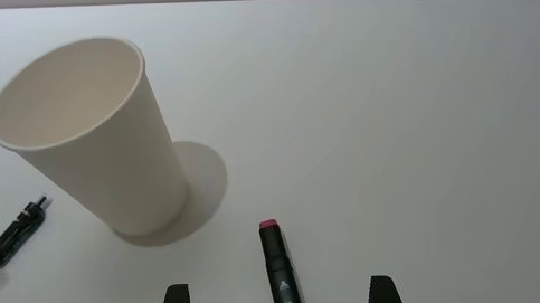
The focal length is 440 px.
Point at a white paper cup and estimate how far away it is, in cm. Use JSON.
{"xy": [77, 113], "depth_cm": 28.2}
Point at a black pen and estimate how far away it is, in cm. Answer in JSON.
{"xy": [30, 219], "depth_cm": 32.4}
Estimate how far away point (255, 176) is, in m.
0.327
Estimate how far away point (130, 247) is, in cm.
30.8
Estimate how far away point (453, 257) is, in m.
0.269
